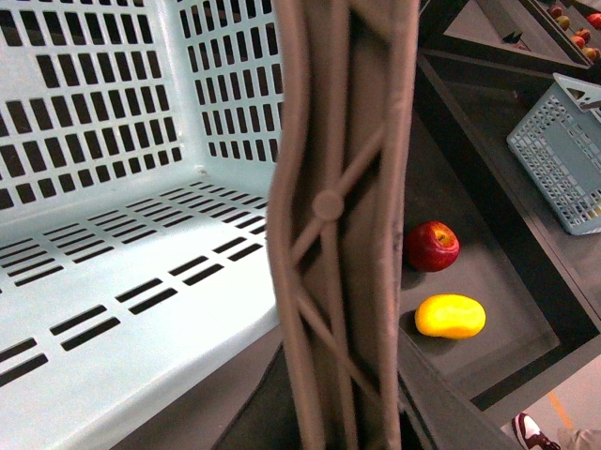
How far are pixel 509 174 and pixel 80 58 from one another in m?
0.928

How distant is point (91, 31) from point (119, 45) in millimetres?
19

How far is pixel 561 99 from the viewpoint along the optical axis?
2.918 feet

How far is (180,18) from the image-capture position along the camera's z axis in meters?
0.294

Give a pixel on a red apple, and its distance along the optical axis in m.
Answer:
(431,245), 0.566 m

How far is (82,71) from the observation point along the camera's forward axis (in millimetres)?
263

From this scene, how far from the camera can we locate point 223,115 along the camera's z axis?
0.307 m

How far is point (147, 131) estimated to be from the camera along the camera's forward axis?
1.066ft

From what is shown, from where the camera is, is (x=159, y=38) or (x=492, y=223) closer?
(x=159, y=38)

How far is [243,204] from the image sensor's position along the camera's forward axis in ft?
0.953

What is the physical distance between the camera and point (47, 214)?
0.910 feet

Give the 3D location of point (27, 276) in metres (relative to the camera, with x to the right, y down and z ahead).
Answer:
(-0.162, 0.027, 0.220)

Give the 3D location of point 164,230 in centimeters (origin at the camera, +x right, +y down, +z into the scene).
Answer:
(-9.4, 0.0, 26.1)

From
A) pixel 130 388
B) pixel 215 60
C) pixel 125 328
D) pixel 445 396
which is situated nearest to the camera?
pixel 445 396

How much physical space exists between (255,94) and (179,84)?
3.21 inches

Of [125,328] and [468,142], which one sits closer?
[125,328]

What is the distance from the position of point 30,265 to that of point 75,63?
14.2cm

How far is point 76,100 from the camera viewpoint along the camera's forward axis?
0.882 feet

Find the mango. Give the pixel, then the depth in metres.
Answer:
[451, 316], 0.517 metres
